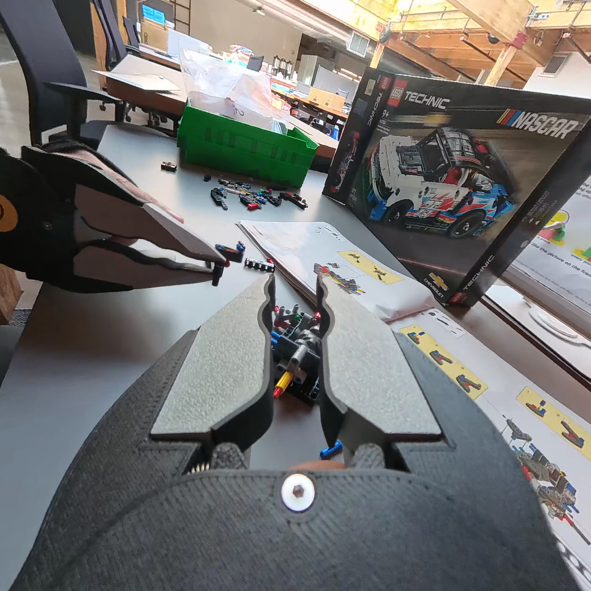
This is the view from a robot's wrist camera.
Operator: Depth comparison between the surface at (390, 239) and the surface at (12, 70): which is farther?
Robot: The surface at (12, 70)
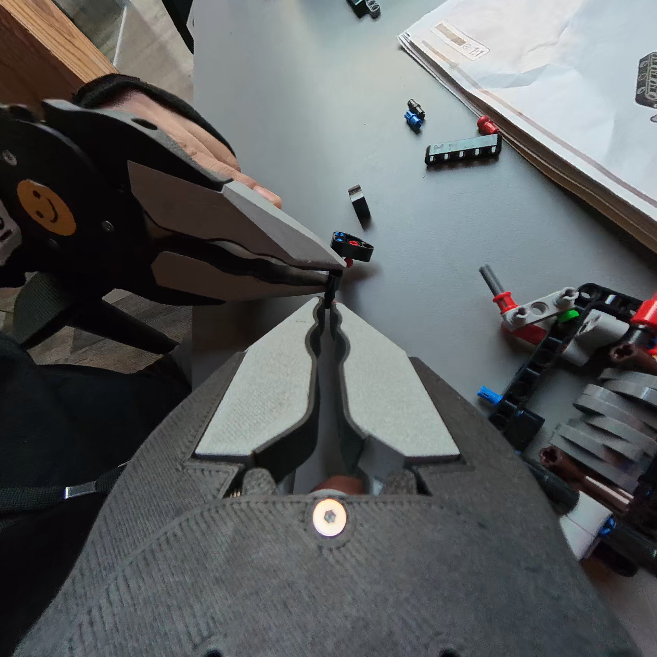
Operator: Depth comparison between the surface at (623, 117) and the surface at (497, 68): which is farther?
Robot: The surface at (497, 68)
